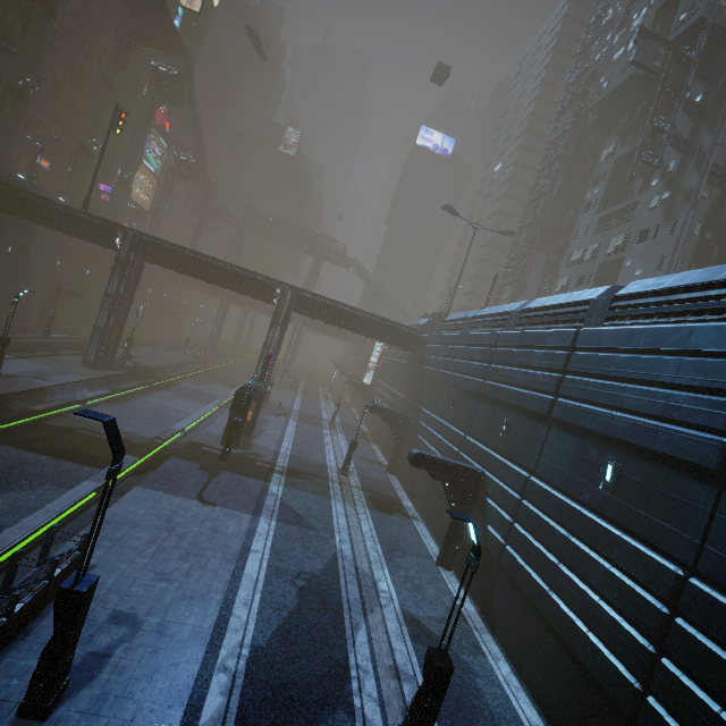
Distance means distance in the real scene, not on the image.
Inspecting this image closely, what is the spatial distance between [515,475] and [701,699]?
25.8ft

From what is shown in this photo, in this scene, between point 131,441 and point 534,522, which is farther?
point 131,441

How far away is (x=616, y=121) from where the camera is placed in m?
39.9

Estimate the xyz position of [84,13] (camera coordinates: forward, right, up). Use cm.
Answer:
(4703, -3608, 4534)

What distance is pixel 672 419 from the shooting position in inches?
374

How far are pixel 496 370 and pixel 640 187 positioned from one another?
3116cm

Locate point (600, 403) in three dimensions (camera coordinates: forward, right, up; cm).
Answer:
(1188, 777, -132)

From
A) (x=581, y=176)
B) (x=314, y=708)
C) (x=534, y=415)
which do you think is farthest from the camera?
(x=581, y=176)

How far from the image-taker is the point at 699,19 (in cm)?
2886

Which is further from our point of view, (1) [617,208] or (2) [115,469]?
(1) [617,208]

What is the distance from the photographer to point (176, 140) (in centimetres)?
6062

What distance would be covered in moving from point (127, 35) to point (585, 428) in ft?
213

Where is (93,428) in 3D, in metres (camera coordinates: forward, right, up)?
(22.11, -16.41, -3.97)

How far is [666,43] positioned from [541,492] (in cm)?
4136

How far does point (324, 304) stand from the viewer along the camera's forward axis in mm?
32125

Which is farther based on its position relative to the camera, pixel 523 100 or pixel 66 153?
pixel 523 100

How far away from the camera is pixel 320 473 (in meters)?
24.0

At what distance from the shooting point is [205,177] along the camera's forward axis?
66938 mm

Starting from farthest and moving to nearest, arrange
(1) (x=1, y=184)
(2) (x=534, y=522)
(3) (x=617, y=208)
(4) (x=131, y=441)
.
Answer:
(3) (x=617, y=208) → (1) (x=1, y=184) → (4) (x=131, y=441) → (2) (x=534, y=522)

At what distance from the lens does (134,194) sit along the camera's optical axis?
67875mm

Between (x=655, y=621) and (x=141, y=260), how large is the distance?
129 ft

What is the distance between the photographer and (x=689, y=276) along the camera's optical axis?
36.8 ft

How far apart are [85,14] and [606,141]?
66837 mm
